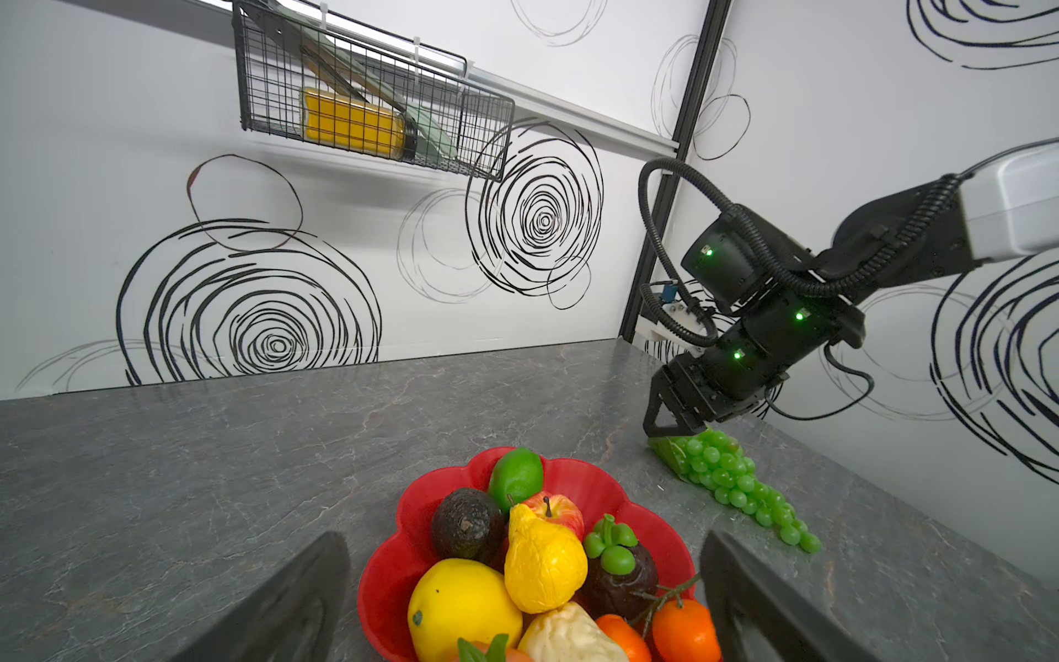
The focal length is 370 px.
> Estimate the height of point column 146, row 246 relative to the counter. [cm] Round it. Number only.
15
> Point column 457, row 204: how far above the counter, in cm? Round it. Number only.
24
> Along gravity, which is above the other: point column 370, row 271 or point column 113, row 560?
point column 370, row 271
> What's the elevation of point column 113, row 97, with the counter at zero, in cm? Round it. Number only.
30
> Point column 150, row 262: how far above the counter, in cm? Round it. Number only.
13
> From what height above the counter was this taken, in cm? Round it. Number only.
30
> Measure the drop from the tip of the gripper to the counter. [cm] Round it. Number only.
22
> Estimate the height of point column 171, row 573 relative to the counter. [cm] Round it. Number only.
0
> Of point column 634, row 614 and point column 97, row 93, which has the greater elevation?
point column 97, row 93
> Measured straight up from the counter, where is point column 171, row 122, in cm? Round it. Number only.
29
